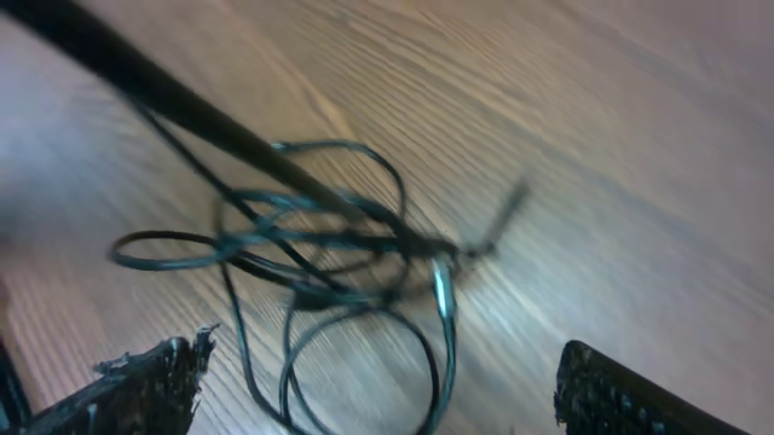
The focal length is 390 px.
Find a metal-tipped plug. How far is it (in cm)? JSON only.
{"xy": [442, 261], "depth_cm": 30.0}
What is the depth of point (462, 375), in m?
0.275
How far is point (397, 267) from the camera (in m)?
0.306
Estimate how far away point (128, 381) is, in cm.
6.8
